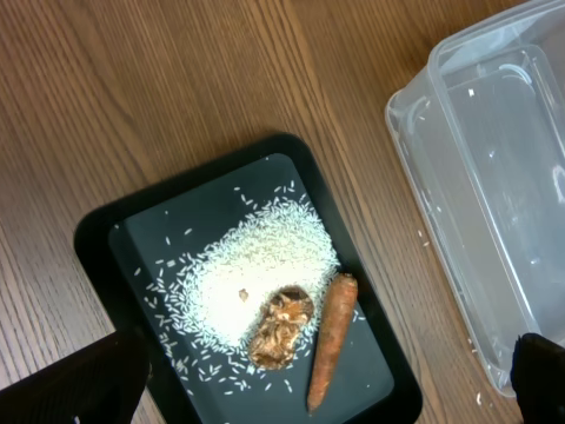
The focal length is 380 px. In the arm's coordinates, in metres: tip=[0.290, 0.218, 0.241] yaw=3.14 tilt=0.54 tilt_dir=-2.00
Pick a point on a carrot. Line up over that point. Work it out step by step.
Carrot: at (343, 287)
Going straight down, the gripper lands at: (262, 260)
Gap right in the image ≈ 0.067 m
Gap up in the image ≈ -0.022 m
Image right, in the arm's axes = (cos(yaw), sin(yaw)) = (cos(3.14), sin(3.14)) = (-1.000, 0.002)
Image up, in the arm's axes = (-sin(yaw), cos(yaw)) = (-0.002, -1.000)
Move = gap right × image right + gap up × image up = 0.067 × (-1.000, 0.002) + (-0.022) × (-0.002, -1.000) = (-0.067, 0.022) m
New position = tip + move = (0.290, 0.218) + (-0.067, 0.022) = (0.223, 0.240) m
Distance to move = √((-0.067)² + 0.022²) = 0.071 m
Lined up before moving (within 0.02 m)? 0.071 ≥ 0.02, so no
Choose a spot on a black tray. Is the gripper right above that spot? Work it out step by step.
Black tray: at (193, 201)
Going straight down, the gripper lands at: (262, 260)
Gap right in the image ≈ -0.058 m
Gap up in the image ≈ 0.050 m
Image right, in the arm's axes = (cos(yaw), sin(yaw)) = (cos(3.14), sin(3.14)) = (-1.000, 0.002)
Image up, in the arm's axes = (-sin(yaw), cos(yaw)) = (-0.002, -1.000)
Move = gap right × image right + gap up × image up = -0.058 × (-1.000, 0.002) + 0.050 × (-0.002, -1.000) = (0.058, -0.050) m
New position = tip + move = (0.290, 0.218) + (0.058, -0.050) = (0.348, 0.168) m
Distance to move = √(0.058² + (-0.050)²) = 0.077 m
Lined up (within 0.02 m)? 0.077 ≥ 0.02, so no
